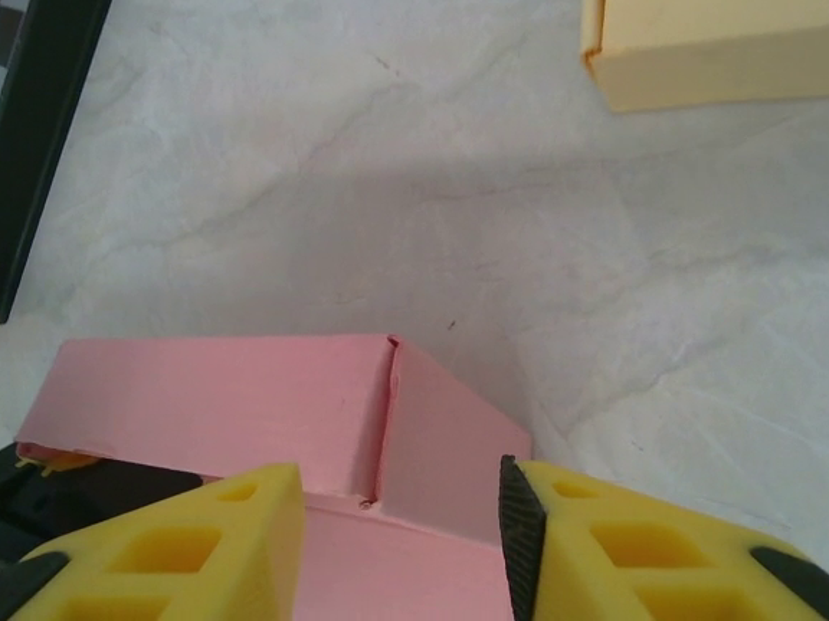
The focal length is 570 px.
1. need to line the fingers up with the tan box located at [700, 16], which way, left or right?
The tan box located at [700, 16]? right.
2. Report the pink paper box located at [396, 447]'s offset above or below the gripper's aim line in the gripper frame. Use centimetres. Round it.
Shift 2 centimetres down.
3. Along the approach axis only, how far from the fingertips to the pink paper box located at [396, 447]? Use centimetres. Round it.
Roughly 3 centimetres.
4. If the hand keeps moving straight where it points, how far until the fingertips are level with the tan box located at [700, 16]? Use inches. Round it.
Roughly 4 inches.
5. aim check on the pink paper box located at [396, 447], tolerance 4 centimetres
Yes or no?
yes
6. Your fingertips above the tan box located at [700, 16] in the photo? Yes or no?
No.
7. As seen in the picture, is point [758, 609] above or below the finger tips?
Point [758, 609] appears below the finger tips in the picture.
